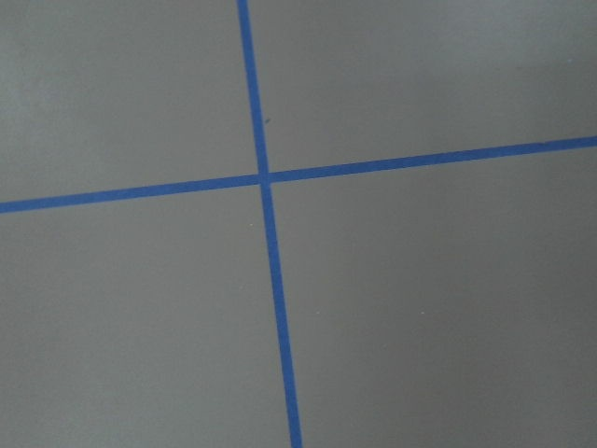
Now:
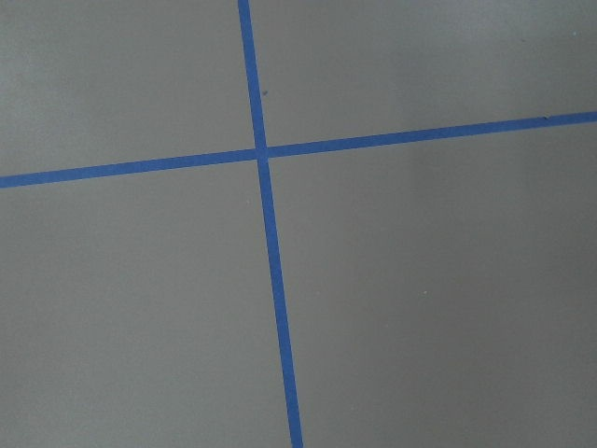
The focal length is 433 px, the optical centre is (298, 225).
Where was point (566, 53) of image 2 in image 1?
[561, 80]
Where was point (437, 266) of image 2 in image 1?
[433, 287]
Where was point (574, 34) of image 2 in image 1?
[568, 61]
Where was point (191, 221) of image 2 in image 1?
[197, 243]
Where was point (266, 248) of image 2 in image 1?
[268, 270]
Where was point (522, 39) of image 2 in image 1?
[517, 67]
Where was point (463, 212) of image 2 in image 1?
[459, 235]
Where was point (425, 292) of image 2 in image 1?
[422, 313]
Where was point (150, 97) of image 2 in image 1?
[159, 125]
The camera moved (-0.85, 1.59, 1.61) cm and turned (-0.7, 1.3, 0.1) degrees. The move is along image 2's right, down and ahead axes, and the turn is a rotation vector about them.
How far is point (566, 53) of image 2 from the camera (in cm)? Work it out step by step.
Same point in image 1: (561, 80)
Lens distortion: small
With the camera's turn undone = (561, 80) rotated by (0.7, -1.3, -0.1) degrees = (549, 76)
Parallax in y = 76 - 53 = 23 px
Pixels from centre = 76 - 225 = -149 px
Depth = (focal length * move down - pixels from centre * move ahead) / parallax = (433 * 1.59 - (-149) * 1.61) / 23 = (688.47 - (-239.89)) / 23 = 928.36 / 23 = 40.4 cm
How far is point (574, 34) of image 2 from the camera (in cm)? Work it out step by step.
Same point in image 1: (568, 61)
Lens distortion: small
With the camera's turn undone = (568, 61) rotated by (0.7, -1.3, -0.1) degrees = (555, 57)
Parallax in y = 57 - 34 = 23 px
Pixels from centre = 57 - 225 = -168 px
Depth = (focal length * move down - pixels from centre * move ahead) / parallax = (433 * 1.59 - (-168) * 1.61) / 23 = (688.47 - (-270.48)) / 23 = 958.95 / 23 = 41.7 cm
